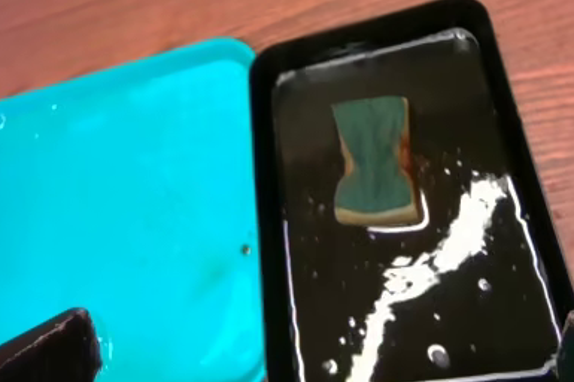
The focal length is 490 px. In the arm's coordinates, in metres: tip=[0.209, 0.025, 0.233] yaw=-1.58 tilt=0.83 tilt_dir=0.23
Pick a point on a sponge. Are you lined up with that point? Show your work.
Sponge: pixel (376, 160)
Spot straight below the gripper: (419, 346)
Offset right in the picture ≈ -0.022 m
Offset up in the picture ≈ 0.123 m
Picture right, in the arm's axes = (cos(yaw), sin(yaw)) = (cos(-1.58), sin(-1.58)) = (-0.009, -1.000)
Picture up, in the arm's axes = (-sin(yaw), cos(yaw)) = (1.000, -0.009)
Move = offset right × picture right + offset up × picture up = -0.022 × (-0.009, -1.000) + 0.123 × (1.000, -0.009) = (0.123, 0.021) m
Target = tip + move = (0.209, 0.025) + (0.123, 0.021) = (0.332, 0.046) m
Distance to move = √(0.123² + 0.021²) = 0.125 m
Lined up (within 0.02 m)? 0.125 ≥ 0.02, so no
